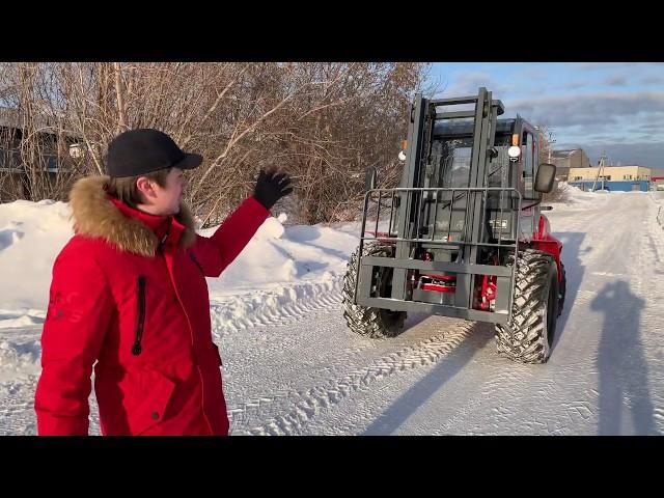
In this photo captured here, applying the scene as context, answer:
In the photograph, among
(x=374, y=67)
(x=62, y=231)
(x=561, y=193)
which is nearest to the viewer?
(x=62, y=231)

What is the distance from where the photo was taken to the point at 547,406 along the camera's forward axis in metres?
3.71

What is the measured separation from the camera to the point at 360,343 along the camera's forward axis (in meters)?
5.11

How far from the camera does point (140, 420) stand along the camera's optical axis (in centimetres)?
162

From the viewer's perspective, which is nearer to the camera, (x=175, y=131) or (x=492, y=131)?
(x=492, y=131)

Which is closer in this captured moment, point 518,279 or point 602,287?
point 518,279

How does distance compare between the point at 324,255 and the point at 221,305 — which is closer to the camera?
the point at 221,305

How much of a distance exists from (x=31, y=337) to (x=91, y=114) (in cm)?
679

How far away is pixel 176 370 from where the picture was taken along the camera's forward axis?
5.47ft

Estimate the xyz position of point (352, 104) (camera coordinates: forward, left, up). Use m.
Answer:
(14.88, -0.62, 4.45)

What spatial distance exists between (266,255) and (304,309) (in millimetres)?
2387

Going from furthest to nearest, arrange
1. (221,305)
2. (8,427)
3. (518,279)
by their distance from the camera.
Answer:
(221,305) → (518,279) → (8,427)

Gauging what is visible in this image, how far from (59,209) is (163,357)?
7453mm

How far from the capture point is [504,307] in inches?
174

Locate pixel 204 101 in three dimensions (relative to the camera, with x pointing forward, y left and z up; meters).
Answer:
(10.70, 2.81, 3.27)

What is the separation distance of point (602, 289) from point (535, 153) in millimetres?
3130

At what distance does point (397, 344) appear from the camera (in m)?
5.14

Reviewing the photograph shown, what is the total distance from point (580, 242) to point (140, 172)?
13.8 m

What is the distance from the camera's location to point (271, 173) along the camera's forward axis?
244 centimetres

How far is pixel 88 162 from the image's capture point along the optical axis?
34.4 feet

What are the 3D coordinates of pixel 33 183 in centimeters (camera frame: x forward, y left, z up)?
(1052, 649, 143)

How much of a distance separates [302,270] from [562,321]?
4015mm

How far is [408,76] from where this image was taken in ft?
51.1
